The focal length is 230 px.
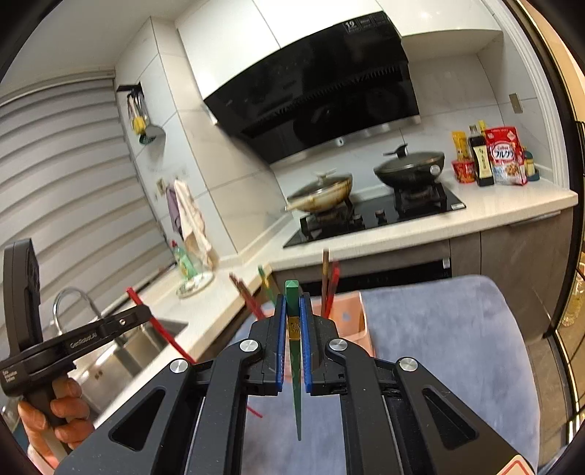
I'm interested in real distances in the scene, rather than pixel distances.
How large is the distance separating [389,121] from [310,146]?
0.445 metres

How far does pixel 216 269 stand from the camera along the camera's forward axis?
1.058m

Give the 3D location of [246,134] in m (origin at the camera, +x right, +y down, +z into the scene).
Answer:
(-0.249, -0.587, 1.082)

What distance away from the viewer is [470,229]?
55.3 cm

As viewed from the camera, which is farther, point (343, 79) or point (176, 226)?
point (176, 226)

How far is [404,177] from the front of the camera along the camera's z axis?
75.7cm

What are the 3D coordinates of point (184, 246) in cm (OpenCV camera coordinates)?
(-57.7, 0.5, 110.0)

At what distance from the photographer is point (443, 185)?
0.886 metres

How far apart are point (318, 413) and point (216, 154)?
1.043 m

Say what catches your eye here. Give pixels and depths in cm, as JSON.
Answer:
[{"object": "green chopstick", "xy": [293, 296], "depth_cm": 11.4}]

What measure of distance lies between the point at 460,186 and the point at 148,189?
1597 millimetres

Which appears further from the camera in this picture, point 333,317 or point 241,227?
point 241,227

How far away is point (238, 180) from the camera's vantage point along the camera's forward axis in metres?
1.066

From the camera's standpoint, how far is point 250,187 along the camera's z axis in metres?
1.144

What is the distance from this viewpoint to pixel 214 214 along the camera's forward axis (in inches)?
36.43

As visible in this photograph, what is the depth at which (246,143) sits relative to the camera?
117.6 cm

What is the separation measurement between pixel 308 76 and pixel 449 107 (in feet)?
2.505
